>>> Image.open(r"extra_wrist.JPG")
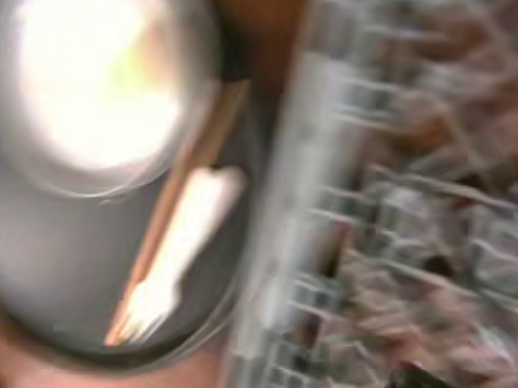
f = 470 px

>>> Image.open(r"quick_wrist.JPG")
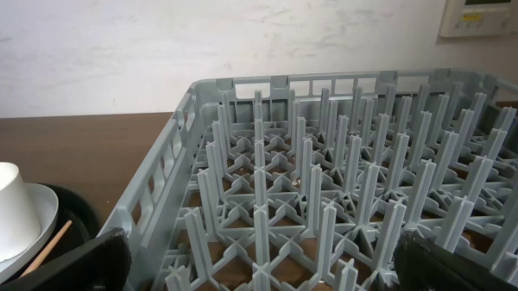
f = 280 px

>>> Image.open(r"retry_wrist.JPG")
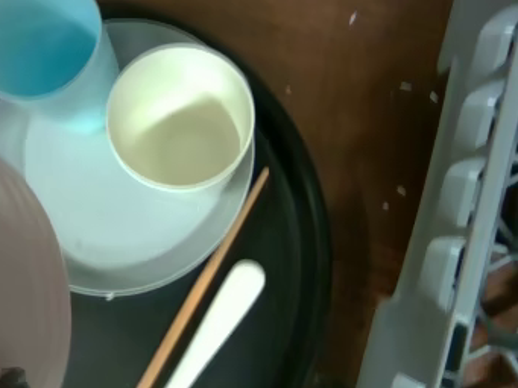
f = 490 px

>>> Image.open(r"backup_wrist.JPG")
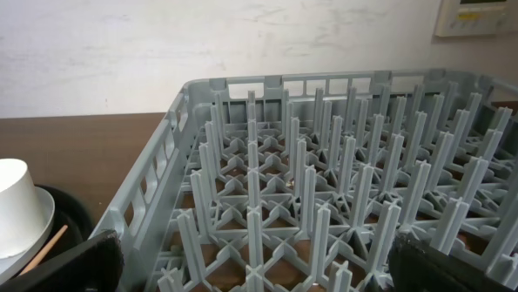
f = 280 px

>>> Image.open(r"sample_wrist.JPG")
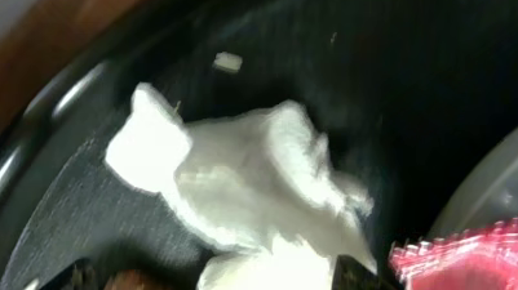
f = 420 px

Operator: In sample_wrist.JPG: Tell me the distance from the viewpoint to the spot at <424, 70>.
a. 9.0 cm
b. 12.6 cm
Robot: b. 12.6 cm
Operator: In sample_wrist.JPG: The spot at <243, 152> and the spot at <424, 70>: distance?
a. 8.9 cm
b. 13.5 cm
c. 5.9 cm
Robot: c. 5.9 cm
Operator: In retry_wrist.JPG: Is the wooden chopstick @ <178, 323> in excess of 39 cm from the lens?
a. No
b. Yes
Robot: a. No
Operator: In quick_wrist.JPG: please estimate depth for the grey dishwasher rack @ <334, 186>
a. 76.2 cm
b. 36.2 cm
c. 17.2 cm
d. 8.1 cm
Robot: b. 36.2 cm
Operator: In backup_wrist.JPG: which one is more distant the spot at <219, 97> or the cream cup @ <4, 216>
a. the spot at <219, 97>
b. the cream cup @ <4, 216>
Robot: a. the spot at <219, 97>
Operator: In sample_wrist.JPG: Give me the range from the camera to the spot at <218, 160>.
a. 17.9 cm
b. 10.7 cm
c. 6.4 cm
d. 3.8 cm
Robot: b. 10.7 cm
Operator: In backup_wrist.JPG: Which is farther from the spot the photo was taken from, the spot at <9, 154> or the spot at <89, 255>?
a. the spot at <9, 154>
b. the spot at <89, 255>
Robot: a. the spot at <9, 154>
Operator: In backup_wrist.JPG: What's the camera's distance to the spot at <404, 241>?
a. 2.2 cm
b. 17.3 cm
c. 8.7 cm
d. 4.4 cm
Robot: c. 8.7 cm
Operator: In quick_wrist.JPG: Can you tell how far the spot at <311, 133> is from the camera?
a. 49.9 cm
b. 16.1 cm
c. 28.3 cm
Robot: a. 49.9 cm
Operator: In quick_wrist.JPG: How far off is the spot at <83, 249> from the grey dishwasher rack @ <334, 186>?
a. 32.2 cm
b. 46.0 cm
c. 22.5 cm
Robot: a. 32.2 cm
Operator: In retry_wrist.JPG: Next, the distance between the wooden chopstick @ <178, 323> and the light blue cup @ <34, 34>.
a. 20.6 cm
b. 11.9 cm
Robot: a. 20.6 cm
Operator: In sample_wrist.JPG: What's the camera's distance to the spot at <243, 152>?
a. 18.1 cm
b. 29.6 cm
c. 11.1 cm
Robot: c. 11.1 cm
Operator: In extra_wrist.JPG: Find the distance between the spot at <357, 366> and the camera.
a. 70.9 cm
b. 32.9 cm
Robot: b. 32.9 cm
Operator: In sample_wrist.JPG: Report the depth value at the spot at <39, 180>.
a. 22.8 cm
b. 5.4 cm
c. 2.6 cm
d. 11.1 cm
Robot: d. 11.1 cm
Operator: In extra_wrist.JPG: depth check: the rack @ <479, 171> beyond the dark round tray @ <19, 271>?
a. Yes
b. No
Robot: b. No
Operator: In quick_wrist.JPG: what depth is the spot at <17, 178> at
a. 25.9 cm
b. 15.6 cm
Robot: a. 25.9 cm
